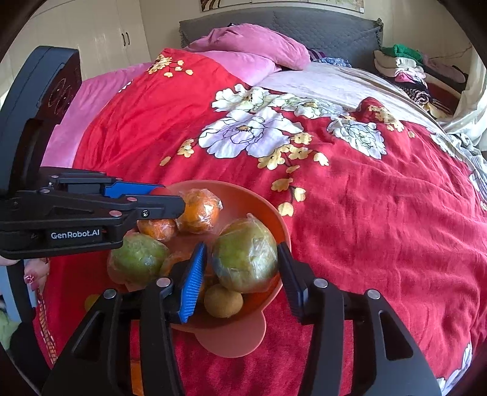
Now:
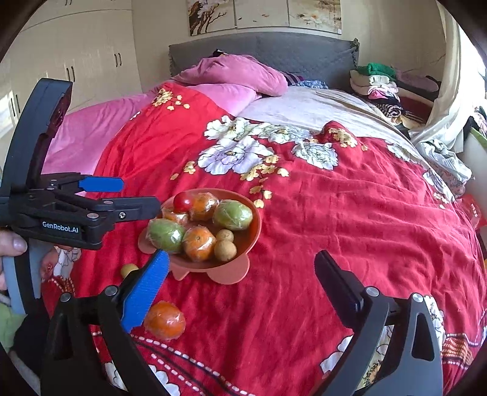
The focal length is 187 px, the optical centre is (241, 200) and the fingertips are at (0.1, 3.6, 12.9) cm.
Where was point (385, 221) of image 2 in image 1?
[449, 245]
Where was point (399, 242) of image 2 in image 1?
[461, 276]
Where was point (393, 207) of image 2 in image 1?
[454, 222]
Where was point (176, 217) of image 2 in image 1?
[154, 229]
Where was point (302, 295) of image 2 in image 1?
[343, 374]
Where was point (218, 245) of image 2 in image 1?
[214, 292]
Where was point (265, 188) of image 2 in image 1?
[296, 183]
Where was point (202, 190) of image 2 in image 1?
[198, 184]
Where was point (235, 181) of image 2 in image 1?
[250, 168]
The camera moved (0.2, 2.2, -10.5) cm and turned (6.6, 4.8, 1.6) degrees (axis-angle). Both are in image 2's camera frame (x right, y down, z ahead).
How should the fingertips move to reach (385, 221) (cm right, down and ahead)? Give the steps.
Same point in image 1: (449, 245)
Lens distortion: too large to triangulate
Depth: about 20.9 cm
Right of the camera: about 20.7 cm
Down from the camera: about 2.9 cm
Offset = (right, down, depth) - fingertips = (20.7, 2.9, 20.9) - (0.1, 3.6, 12.9) = (20.6, -0.7, 8.0) cm
If I closed now, would that point be between the fingertips? no
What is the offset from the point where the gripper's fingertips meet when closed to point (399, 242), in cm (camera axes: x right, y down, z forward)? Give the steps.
Same point in image 1: (461, 276)
Lens distortion: too large to triangulate
Depth: about 18.1 cm
Right of the camera: about 21.5 cm
Down from the camera: about 5.6 cm
Offset = (right, down, depth) - fingertips = (21.5, 5.6, 18.1) - (0.1, 3.6, 12.9) = (21.4, 2.0, 5.2) cm
If I closed now, would that point be between the fingertips? no
